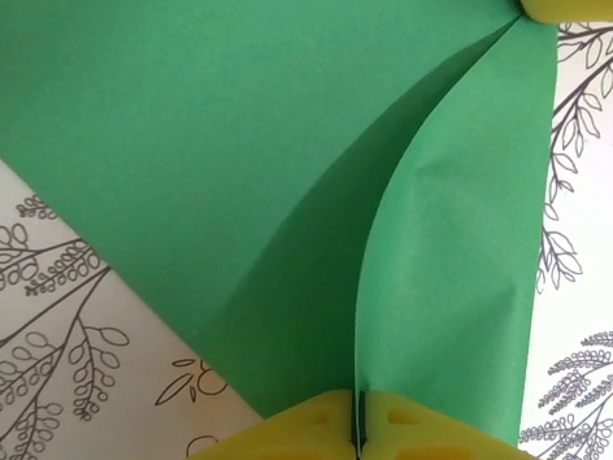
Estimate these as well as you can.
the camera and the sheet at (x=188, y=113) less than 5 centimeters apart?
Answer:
no
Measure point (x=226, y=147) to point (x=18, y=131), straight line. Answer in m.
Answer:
Close to 0.031 meters.
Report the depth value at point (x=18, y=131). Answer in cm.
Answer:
Looks like 8.1 centimeters.
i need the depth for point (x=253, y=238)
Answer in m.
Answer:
Roughly 0.088 meters from the viewpoint.
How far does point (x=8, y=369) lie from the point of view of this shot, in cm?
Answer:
Depth: 8.5 centimeters.
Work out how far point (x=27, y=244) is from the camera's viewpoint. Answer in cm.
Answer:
Maybe 8.3 centimeters.
